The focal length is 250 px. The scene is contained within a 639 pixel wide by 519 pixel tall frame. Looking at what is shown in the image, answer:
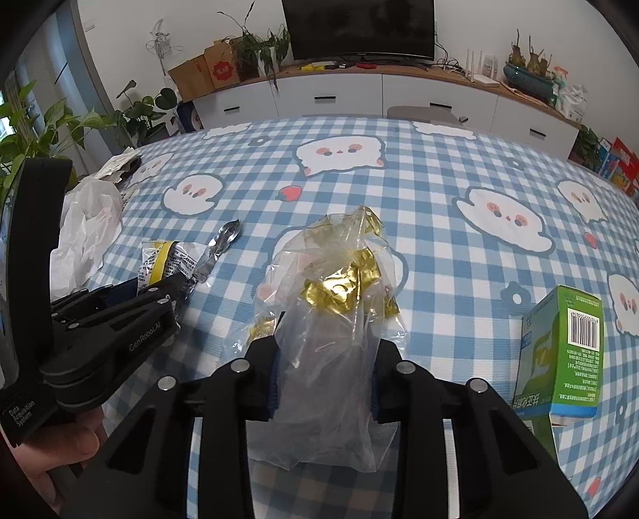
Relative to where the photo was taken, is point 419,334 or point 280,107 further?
point 280,107

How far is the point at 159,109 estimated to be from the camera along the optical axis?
1.08 metres

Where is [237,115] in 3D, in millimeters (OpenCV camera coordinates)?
(-526, -858, 1208)

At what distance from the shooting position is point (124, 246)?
226 millimetres

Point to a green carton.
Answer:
[567, 351]

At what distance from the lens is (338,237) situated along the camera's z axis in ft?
0.39

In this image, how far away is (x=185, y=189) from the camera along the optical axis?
0.26 m

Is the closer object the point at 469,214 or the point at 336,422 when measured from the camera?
the point at 336,422

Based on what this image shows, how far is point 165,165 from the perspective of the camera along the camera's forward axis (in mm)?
323

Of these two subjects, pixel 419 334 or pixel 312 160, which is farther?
pixel 312 160

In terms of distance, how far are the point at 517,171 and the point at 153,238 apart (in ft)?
1.41

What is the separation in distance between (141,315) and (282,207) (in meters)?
0.15

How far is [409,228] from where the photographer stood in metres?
0.19

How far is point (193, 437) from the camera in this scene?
114 millimetres

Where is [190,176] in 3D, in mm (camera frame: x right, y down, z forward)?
(-181, -112, 280)

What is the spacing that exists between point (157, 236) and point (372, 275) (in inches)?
9.43

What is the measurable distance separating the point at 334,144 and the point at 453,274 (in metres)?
0.20

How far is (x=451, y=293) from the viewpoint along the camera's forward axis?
15.2 cm
